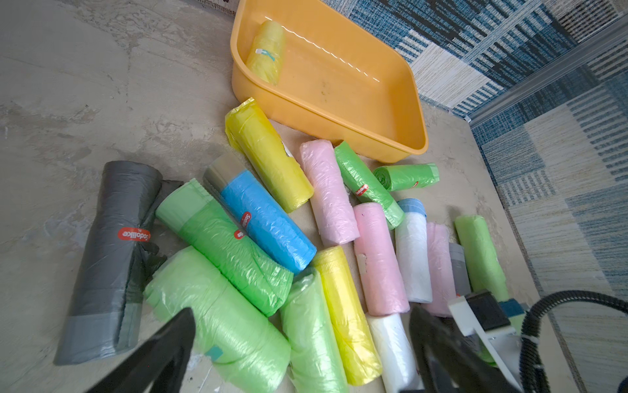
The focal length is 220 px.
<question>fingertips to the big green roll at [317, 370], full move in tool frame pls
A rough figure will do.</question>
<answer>right: 0.01 meters; down: 0.14 meters; forward: 0.05 meters</answer>
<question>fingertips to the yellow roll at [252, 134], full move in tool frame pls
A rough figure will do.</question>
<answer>left: 0.06 meters; up: 0.03 meters; forward: 0.20 meters</answer>
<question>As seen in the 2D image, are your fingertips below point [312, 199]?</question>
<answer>yes</answer>
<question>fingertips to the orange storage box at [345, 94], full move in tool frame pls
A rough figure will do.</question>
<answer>right: 0.08 meters; up: 0.05 meters; forward: 0.41 meters</answer>
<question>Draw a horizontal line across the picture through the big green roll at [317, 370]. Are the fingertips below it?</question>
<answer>no</answer>
